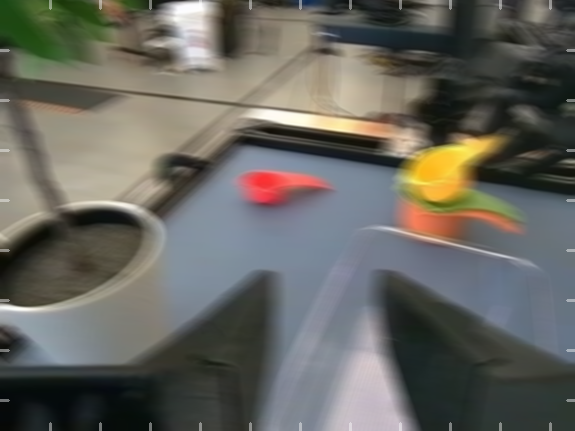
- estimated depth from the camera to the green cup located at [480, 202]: 0.48 meters
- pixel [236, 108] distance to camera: 3.17 meters
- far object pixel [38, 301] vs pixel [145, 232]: pixel [145, 232]
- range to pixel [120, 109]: 3.24 meters
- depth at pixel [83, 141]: 2.77 meters
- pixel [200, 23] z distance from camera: 3.80 meters
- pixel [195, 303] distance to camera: 0.43 meters
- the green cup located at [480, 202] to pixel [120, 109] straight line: 3.32 meters
